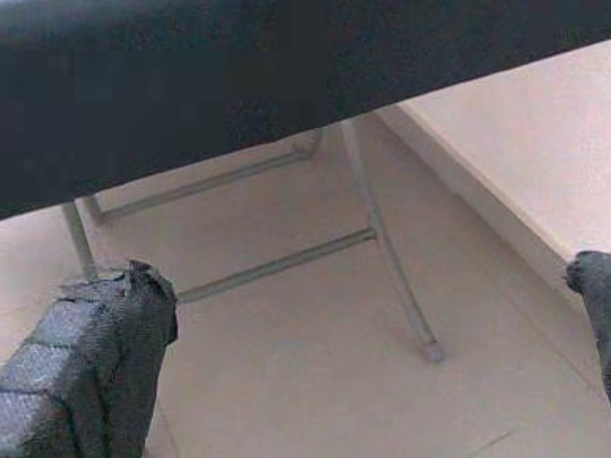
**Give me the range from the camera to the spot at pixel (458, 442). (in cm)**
88.7 cm

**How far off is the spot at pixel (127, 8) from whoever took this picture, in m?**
0.287 m

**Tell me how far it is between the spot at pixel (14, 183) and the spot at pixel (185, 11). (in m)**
0.118 m

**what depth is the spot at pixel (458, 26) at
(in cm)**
34.4 cm

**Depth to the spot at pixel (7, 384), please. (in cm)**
7.0 cm

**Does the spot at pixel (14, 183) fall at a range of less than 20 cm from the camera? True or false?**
false

